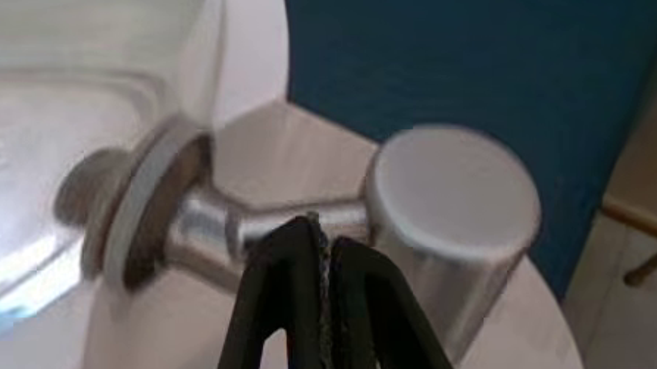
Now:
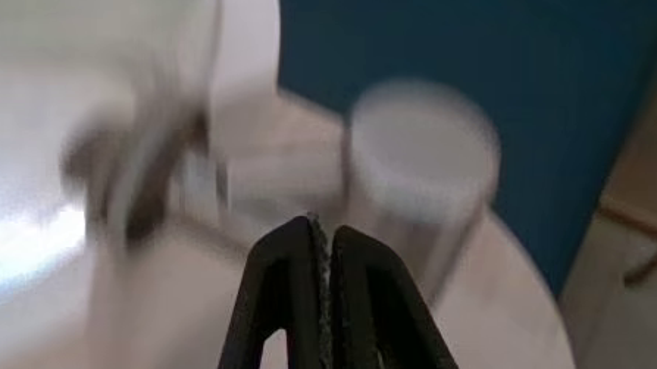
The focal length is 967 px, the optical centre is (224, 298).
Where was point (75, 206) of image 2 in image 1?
[71, 241]
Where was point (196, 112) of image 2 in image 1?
[199, 139]
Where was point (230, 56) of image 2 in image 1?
[234, 73]
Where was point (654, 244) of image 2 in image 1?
[655, 243]
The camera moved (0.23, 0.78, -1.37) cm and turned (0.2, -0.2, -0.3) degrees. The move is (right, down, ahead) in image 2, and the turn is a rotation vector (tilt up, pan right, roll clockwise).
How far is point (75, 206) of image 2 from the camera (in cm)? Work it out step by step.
Match in image 1: (71, 241)
Lens distortion: small
Without the rotation = (71, 241) rotated by (-0.2, 0.2, 0.3) degrees = (75, 244)
Shift in y = 244 - 206 = 38 px
Pixels from centre = 244 - 298 = -54 px
Depth = (focal length * move down - pixels from centre * move ahead) / shift = (967 * 0.78 - (-54) * (-1.37)) / 38 = (754.26 - 73.98) / 38 = 680.28 / 38 = 17.9 cm
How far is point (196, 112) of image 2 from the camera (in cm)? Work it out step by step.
Match in image 1: (199, 139)
Lens distortion: small
Without the rotation = (199, 139) rotated by (-0.2, 0.2, 0.3) degrees = (203, 142)
Shift in y = 142 - 112 = 30 px
Pixels from centre = 142 - 298 = -156 px
Depth = (focal length * move down - pixels from centre * move ahead) / shift = (967 * 0.78 - (-156) * (-1.37)) / 30 = (754.26 - 213.72) / 30 = 540.54 / 30 = 18.0 cm
